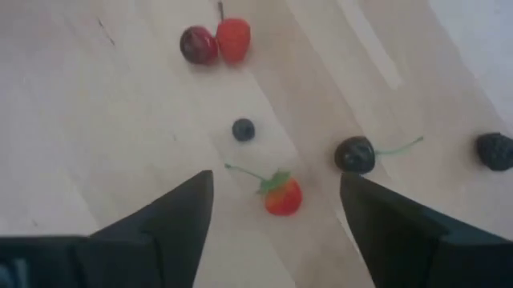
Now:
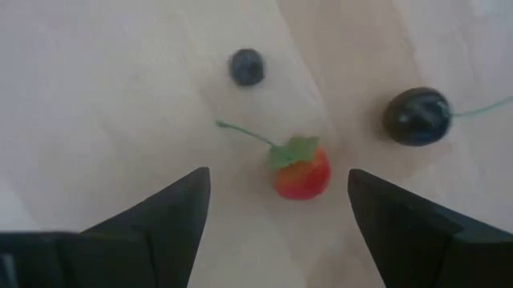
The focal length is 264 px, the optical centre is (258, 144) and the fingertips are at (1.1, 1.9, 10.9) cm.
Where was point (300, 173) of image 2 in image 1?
[280, 196]
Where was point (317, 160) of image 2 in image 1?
[290, 186]
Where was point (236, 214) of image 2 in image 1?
[238, 228]
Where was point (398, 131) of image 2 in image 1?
[345, 165]
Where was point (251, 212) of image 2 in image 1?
[248, 226]
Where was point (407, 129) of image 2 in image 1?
[351, 163]
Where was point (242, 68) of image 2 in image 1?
[240, 130]
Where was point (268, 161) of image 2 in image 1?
[260, 190]
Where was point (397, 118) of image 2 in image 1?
[343, 156]
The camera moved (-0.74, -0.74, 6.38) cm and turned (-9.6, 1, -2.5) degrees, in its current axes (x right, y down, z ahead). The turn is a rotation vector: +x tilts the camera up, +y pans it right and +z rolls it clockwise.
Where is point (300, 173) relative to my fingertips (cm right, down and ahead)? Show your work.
Match in image 1: (280, 196)
Lens distortion: small
Corrected for the turn = (280, 196) rotated by (9.6, -1, 2.5) degrees = (274, 152)
Shift in x = 274 − 300 = -26 px
Pixels from centre = 274 − 258 = 16 px
Depth = (focal length × move right − pixels from centre × move ahead) ÷ shift = (264 × (-0.74) − 16 × 6.38) ÷ (-26) = (-195.36 − 102.08) ÷ (-26) = -297.44 ÷ (-26) = 11.4 cm
Right of the camera = (x − centre x) × depth ÷ focal length = (300 − 258) × 11.4 ÷ 264 = 1.8 cm
Down from the camera = (y − centre y) × depth ÷ focal length = (173 − 144) × 11.4 ÷ 264 = 1.3 cm
Offset = (right, down, depth) − fingertips = (1.8, 1.3, 11.4) − (1.1, 1.9, 10.9) = (0.7, -0.6, 0.5) cm
Between the fingers? maybe
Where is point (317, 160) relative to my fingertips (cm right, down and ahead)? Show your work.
Match in image 1: (290, 186)
Lens distortion: small
Corrected for the turn = (290, 186) rotated by (9.6, -1, 2.5) degrees = (284, 143)
Shift in x = 284 − 317 = -33 px
Pixels from centre = 284 − 258 = 26 px
Depth = (focal length × move right − pixels from centre × move ahead) ÷ shift = (264 × (-0.74) − 26 × 6.38) ÷ (-33) = (-195.36 − 165.88) ÷ (-33) = -361.24 ÷ (-33) = 10.9 cm
Right of the camera = (x − centre x) × depth ÷ focal length = (317 − 258) × 10.9 ÷ 264 = 2.4 cm
Down from the camera = (y − centre y) × depth ÷ focal length = (160 − 144) × 10.9 ÷ 264 = 0.7 cm
Offset = (right, down, depth) − fingertips = (2.4, 0.7, 10.9) − (1.1, 1.9, 10.9) = (1.3, -1.2, 0.0) cm
Between the fingers? maybe
